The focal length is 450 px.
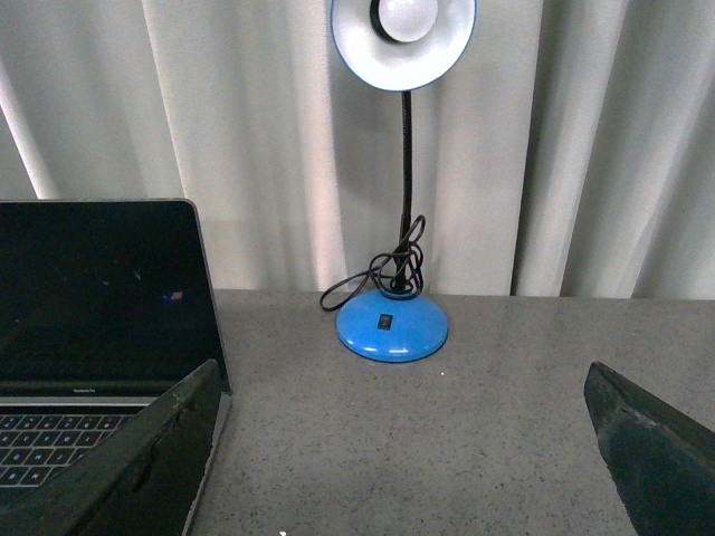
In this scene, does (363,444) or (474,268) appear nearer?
(363,444)

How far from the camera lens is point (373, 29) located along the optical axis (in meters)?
0.375

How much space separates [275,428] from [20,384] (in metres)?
0.262

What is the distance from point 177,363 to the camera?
43.0 centimetres

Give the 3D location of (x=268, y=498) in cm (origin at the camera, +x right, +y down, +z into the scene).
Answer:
(-7.4, 18.5, 36.4)

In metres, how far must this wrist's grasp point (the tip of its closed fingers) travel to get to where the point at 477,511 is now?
0.316

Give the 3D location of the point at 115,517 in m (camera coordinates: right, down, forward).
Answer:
(-0.036, 0.036, 0.065)

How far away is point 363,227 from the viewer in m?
0.603

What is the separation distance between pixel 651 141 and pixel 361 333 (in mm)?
410

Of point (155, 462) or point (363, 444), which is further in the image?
point (363, 444)

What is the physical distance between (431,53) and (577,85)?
21.1 centimetres

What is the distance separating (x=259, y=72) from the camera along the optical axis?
0.519 metres

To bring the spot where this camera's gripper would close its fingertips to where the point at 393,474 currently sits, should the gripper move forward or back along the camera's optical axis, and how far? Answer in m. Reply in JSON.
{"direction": "forward", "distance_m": 0.282}

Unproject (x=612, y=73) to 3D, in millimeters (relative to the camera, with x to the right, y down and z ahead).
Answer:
(287, -227, 497)

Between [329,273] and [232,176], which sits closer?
[232,176]

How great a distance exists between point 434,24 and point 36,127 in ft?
1.573

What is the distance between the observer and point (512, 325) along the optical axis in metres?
0.570

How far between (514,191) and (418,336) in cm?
21.5

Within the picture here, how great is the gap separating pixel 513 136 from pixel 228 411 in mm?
432

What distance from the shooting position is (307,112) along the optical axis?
1.684 ft

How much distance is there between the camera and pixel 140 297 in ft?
1.293

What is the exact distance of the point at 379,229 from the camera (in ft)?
2.030

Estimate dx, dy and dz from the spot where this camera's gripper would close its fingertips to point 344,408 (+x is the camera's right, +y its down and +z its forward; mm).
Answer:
(-22, 113, 348)

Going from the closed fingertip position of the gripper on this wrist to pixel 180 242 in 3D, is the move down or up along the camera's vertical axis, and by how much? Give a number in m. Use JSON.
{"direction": "up", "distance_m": 0.048}

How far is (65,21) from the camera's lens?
19.50 inches

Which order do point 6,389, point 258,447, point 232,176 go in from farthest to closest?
point 232,176 > point 6,389 > point 258,447

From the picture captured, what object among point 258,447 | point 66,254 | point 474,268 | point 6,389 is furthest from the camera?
point 474,268
